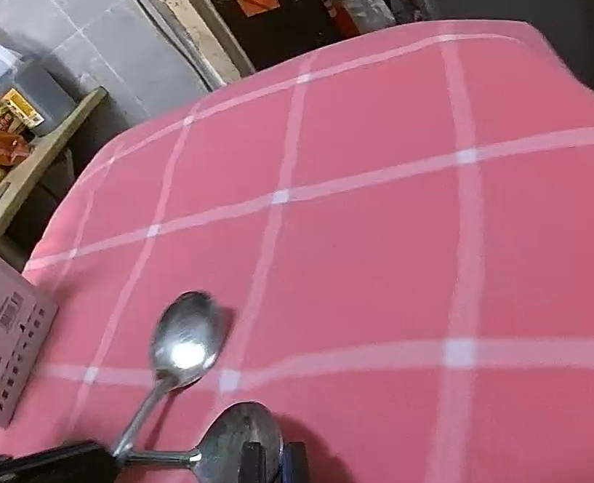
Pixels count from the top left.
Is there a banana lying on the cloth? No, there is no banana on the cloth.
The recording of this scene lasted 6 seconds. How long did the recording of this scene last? The recording lasted 6 seconds.
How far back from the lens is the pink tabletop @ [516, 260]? 14.3 cm.
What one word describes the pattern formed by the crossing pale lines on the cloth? Checked
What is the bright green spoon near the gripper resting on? The spoon near the gripper is silver-coloured, not bright green, and it is over the tablecloth.
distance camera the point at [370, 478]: 11.4 cm.
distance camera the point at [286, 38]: 137.0 cm.
